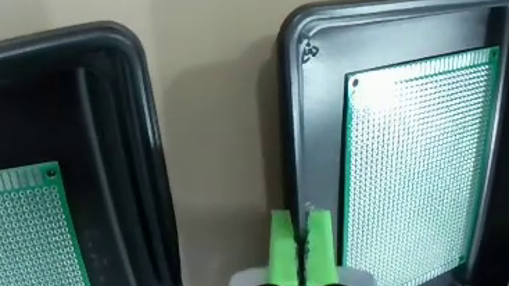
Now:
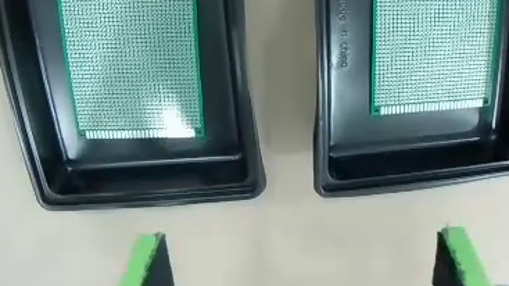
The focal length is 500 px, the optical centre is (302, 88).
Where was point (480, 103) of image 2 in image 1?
[456, 263]
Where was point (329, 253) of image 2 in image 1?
out of view
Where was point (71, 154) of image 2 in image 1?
out of view
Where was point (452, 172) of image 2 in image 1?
out of view
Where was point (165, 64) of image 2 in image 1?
out of view
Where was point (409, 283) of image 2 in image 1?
out of view
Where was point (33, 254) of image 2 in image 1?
out of view
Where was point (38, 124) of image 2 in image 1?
out of view
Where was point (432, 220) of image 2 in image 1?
out of view
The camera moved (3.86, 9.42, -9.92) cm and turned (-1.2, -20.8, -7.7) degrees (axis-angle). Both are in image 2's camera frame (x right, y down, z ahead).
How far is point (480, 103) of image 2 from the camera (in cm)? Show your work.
Match in image 1: (456, 263)
Lens distortion: too large to triangulate
Depth: about 30.9 cm
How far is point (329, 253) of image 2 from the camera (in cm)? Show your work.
Match in image 1: out of view, so can't triangulate
Depth: about 34.1 cm
